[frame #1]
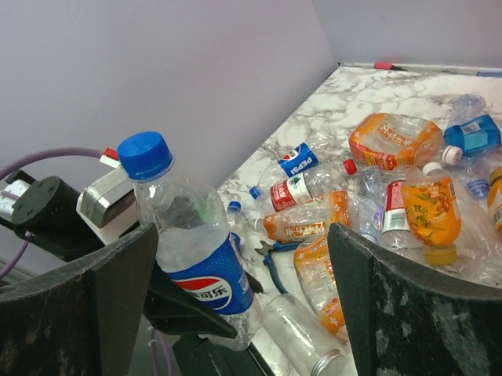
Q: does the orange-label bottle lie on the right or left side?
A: right
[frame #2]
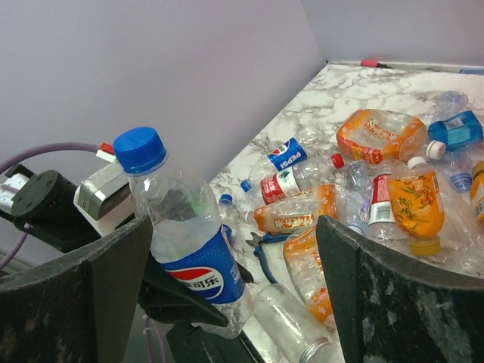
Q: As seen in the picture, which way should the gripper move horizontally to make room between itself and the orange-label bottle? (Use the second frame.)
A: left
